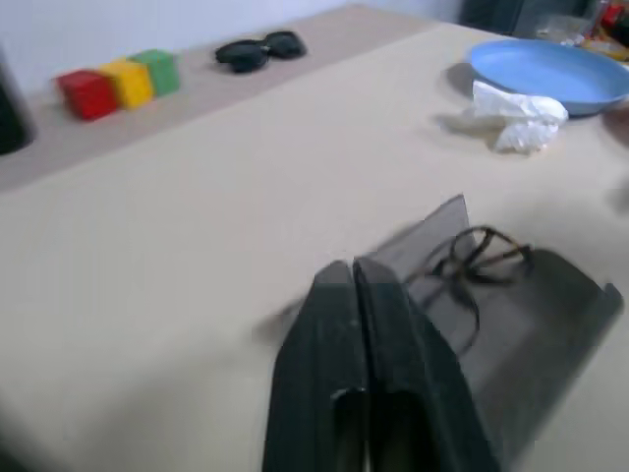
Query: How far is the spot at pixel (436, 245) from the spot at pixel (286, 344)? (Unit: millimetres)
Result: 195 millimeters
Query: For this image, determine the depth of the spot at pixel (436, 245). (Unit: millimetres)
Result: 245 millimeters
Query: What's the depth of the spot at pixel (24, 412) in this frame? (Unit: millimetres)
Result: 183 millimeters
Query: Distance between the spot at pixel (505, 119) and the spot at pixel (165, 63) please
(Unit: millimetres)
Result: 377 millimeters
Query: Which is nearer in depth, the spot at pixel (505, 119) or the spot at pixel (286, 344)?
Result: the spot at pixel (286, 344)
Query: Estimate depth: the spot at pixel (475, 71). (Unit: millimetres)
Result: 459 millimeters
